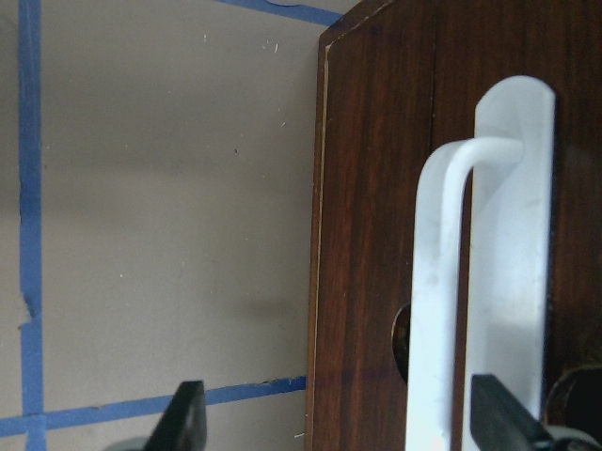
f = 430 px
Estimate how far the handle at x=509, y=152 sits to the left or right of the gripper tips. That's 51 millimeters to the right.
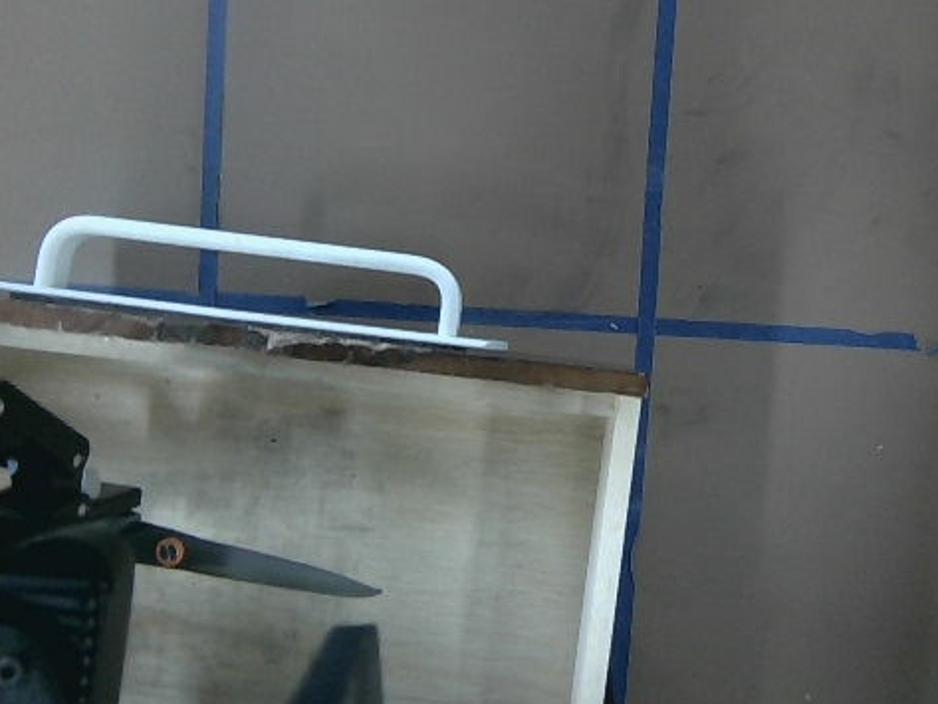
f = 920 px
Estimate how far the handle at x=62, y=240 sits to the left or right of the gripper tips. That's 217 millimeters to the left.
